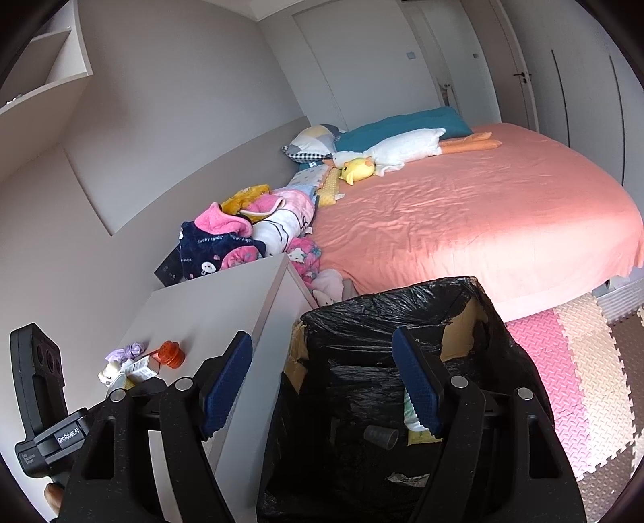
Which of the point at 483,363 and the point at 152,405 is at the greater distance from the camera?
point at 483,363
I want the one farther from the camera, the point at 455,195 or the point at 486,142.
point at 486,142
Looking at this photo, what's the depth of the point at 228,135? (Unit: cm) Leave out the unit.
110.0
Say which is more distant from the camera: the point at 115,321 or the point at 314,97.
point at 314,97
